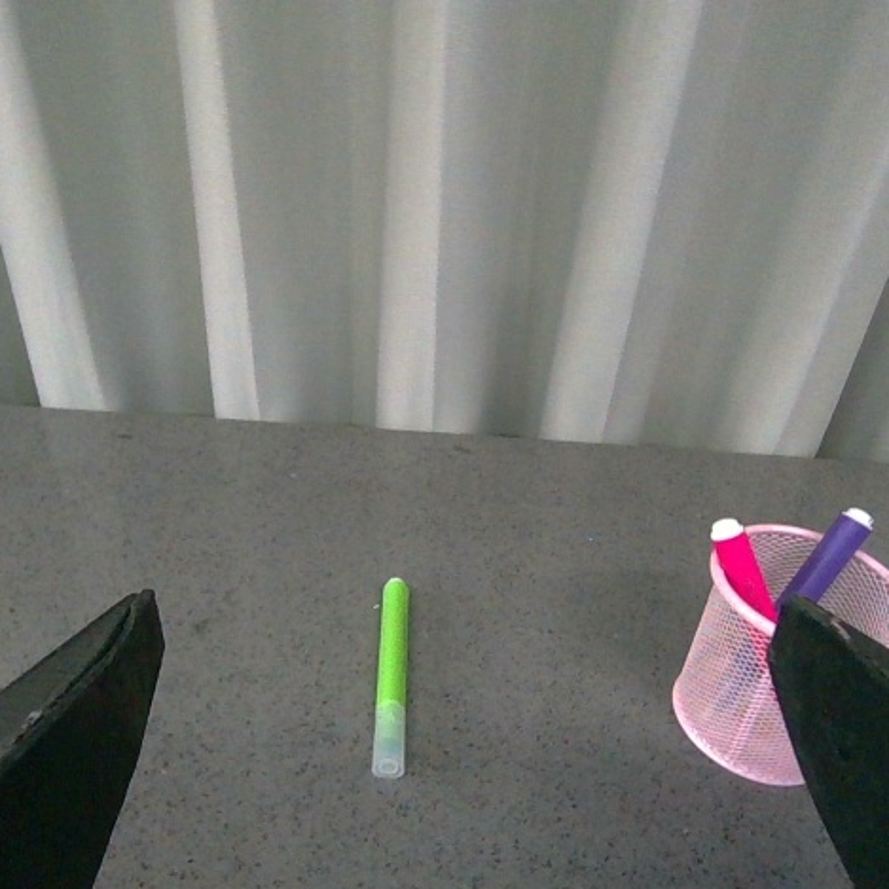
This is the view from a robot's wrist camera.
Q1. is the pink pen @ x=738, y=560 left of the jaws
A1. No

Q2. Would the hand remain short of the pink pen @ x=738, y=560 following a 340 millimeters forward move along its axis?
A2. No

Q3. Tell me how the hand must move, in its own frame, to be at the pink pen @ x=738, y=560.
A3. 160 millimeters right / 152 millimeters down / 215 millimeters forward

